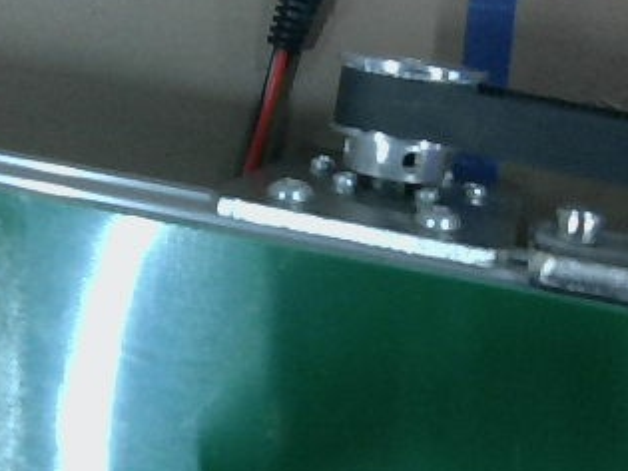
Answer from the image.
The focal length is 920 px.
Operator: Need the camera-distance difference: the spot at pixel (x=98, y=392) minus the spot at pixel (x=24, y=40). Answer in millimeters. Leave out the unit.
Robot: -65
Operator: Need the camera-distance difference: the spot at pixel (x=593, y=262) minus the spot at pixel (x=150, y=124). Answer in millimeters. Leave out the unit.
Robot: -85
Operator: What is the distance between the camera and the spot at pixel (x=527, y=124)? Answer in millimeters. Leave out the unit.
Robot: 151
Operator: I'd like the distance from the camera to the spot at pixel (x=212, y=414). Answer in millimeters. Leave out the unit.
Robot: 154
